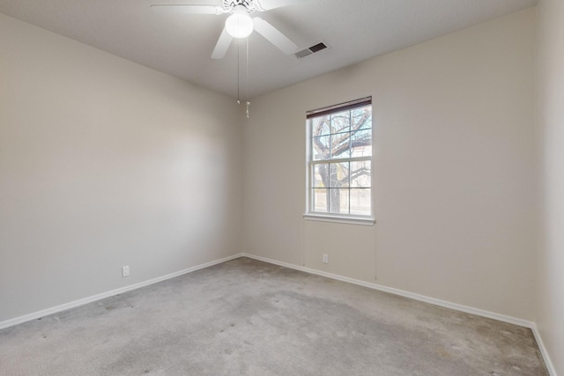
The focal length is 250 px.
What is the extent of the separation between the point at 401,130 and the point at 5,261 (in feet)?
13.1

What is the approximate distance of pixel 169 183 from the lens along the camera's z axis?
3.40 metres

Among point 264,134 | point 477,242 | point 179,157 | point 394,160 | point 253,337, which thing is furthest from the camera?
point 264,134

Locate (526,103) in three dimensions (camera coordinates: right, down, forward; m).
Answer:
(2.10, -0.73, 2.16)

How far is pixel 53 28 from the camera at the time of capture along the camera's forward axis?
93.9 inches

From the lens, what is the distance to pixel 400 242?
2.82 meters

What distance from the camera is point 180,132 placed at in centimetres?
352

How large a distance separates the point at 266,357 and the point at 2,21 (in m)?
3.54

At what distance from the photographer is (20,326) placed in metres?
2.19

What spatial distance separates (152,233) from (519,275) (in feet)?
12.7

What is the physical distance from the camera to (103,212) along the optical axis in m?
2.78

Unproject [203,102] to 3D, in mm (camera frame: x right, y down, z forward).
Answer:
(-1191, -1291, 3799)

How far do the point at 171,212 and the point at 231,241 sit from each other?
47.4 inches

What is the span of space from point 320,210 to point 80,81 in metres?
3.18

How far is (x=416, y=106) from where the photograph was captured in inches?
107

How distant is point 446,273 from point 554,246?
3.33ft

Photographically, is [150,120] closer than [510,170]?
No

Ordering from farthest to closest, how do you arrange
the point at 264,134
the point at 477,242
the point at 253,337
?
the point at 264,134
the point at 477,242
the point at 253,337

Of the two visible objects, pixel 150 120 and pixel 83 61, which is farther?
pixel 150 120

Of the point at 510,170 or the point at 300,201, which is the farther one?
the point at 300,201

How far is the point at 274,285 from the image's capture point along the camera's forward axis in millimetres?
3088

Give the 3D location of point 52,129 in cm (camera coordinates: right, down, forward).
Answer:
(-223, -56, 244)

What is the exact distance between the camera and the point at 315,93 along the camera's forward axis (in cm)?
351
